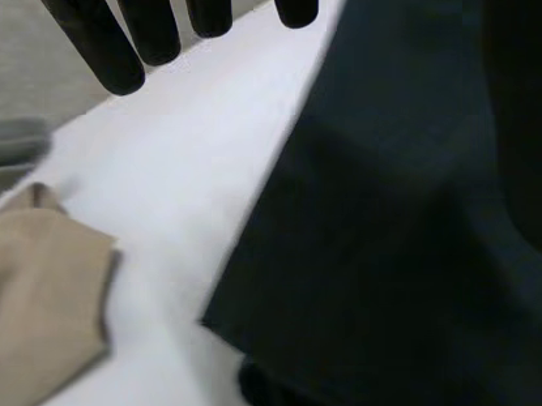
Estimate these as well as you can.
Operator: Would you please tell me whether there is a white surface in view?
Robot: Yes, there is.
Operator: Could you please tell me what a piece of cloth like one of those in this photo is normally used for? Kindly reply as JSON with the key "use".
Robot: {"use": "wiping or covering things, or being worn if it is a garment"}
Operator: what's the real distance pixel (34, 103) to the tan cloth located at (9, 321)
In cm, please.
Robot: 39.1 cm
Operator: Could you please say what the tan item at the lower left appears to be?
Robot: A piece of folded fabric.
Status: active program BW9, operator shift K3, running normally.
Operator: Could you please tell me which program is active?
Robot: Program BW9.
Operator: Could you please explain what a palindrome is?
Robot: A palindrome is a word or phrase that reads the same forwards and backwards, such as "level".
